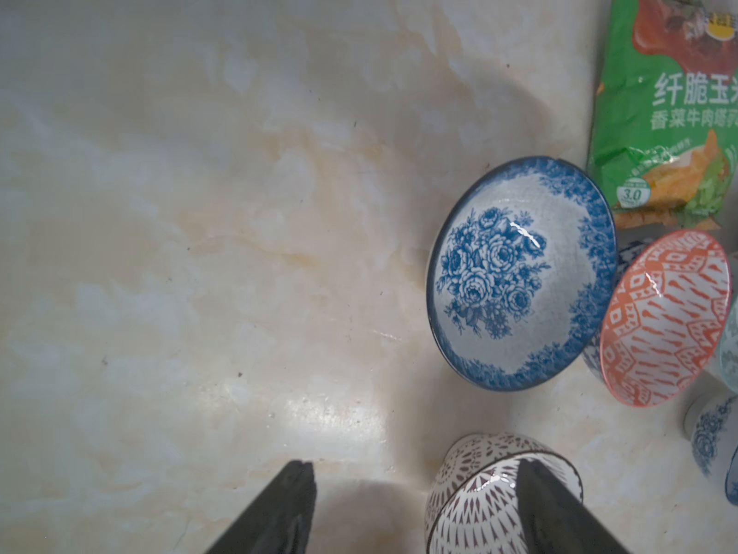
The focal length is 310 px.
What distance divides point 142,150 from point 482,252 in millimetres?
193

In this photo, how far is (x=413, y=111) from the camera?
18.3 centimetres

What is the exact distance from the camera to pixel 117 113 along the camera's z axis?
160mm

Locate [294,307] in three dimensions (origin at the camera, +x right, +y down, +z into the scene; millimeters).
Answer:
(-43, 18, 193)

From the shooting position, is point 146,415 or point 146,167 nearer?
point 146,167

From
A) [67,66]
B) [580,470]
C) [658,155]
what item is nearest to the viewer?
[67,66]

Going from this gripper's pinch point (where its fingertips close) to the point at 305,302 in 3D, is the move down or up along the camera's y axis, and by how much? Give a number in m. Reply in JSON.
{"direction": "up", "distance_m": 0.039}

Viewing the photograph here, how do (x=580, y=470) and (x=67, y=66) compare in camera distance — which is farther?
(x=580, y=470)

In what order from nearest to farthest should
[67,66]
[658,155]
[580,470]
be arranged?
[67,66]
[658,155]
[580,470]

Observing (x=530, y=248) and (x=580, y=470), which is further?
(x=580, y=470)

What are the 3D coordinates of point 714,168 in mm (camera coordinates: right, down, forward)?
(233, -69, 186)

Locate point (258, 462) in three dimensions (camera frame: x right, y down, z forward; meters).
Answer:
(-0.071, 0.114, 0.208)

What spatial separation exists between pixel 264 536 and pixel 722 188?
325mm

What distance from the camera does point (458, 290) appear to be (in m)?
0.201

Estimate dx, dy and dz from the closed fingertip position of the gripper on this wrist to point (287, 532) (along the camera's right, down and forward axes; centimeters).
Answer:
(-3.2, 1.0, -1.0)

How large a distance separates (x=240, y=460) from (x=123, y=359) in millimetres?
88

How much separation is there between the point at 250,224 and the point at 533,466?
166 mm

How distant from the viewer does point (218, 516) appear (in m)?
0.210

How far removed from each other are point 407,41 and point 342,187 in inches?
3.27

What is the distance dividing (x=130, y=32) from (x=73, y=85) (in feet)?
0.109

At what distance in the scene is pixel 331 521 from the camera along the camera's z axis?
22.9 cm

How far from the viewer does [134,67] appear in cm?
15.8

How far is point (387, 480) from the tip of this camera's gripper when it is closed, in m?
0.166

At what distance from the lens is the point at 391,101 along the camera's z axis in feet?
0.590

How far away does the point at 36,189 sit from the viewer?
0.160 meters

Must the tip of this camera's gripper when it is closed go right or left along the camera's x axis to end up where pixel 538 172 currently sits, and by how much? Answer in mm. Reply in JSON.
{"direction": "right", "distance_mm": 79}

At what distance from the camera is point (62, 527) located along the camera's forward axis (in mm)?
192
